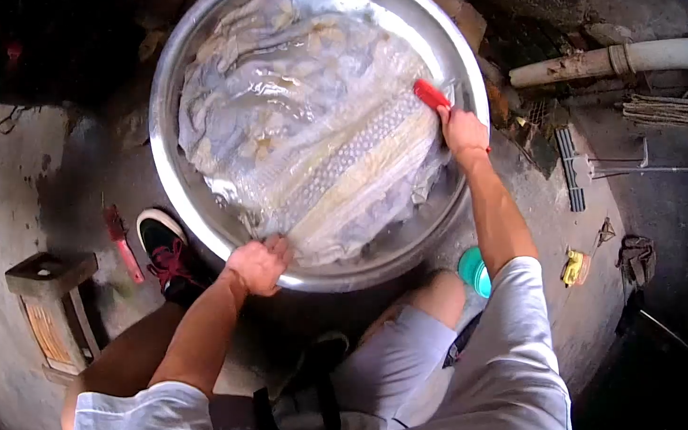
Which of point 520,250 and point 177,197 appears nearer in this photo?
point 520,250

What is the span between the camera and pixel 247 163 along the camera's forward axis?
1.702 feet

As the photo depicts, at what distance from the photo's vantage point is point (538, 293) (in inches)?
10.93

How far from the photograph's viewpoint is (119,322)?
0.581m

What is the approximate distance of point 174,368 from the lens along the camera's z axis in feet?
0.779

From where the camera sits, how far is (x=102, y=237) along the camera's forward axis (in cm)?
53.0

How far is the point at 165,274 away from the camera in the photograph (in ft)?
1.660

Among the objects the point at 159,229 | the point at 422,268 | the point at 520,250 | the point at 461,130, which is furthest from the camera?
the point at 422,268

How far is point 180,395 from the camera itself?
0.198 m

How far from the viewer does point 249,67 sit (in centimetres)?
48.0

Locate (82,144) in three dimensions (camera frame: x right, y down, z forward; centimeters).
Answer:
(-63.6, -16.9, 47.8)

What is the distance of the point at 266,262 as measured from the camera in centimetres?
45.0

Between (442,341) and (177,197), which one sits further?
(442,341)

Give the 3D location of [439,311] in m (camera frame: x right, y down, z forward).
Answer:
(0.201, 0.198, 0.551)

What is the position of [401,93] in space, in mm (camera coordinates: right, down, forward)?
(129, -257, 575)

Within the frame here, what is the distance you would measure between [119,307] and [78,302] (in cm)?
13.0

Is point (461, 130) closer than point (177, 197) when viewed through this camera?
No

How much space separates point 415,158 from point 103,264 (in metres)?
0.806

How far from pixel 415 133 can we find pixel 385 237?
236 mm

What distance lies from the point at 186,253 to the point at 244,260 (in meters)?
0.237

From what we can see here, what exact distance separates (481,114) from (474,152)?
157 mm

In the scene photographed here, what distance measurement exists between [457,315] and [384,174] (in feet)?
1.128

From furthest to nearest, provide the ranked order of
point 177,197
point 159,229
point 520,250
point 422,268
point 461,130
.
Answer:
point 422,268 > point 159,229 > point 461,130 > point 177,197 > point 520,250
